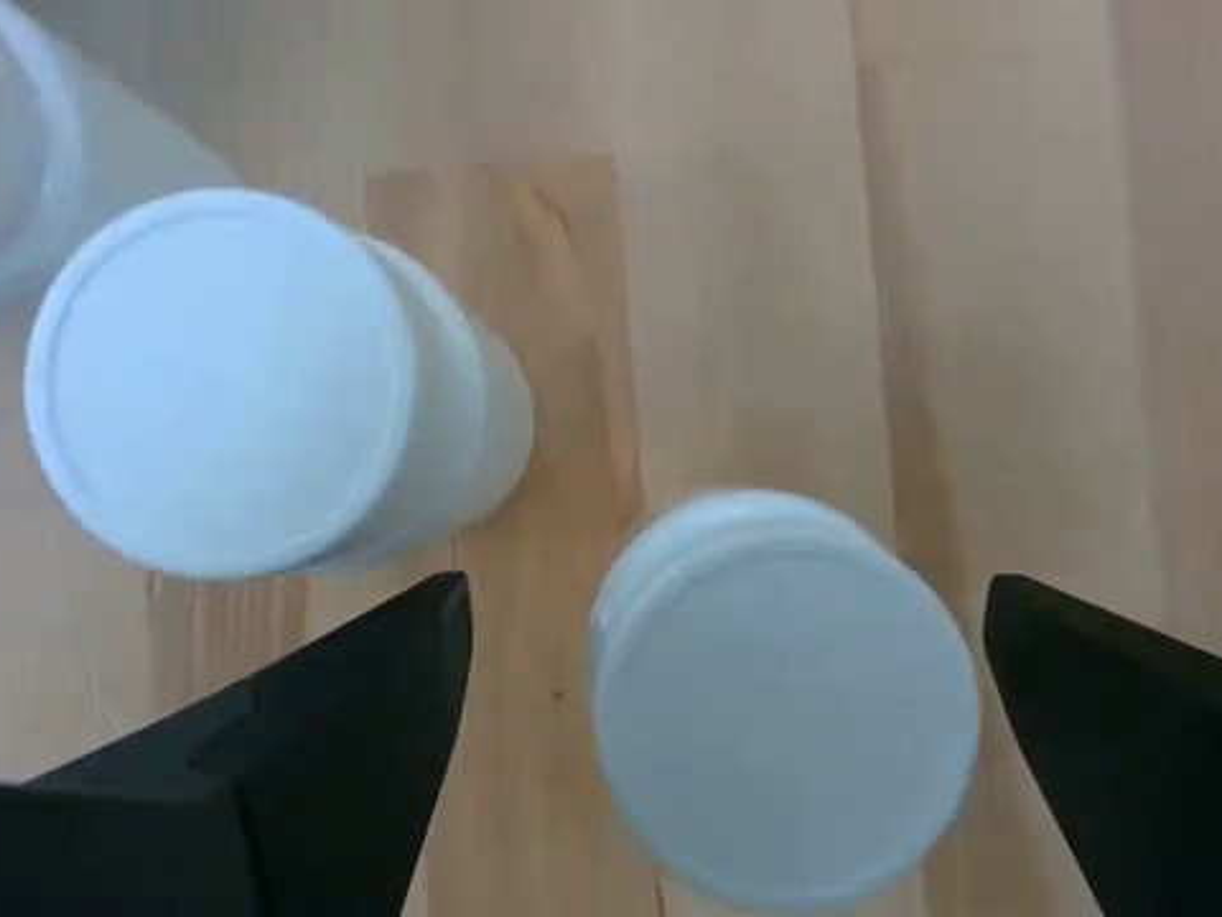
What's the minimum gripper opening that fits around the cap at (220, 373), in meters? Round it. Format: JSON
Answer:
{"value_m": 0.03}
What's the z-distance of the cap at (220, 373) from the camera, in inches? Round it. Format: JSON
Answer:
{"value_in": 3}
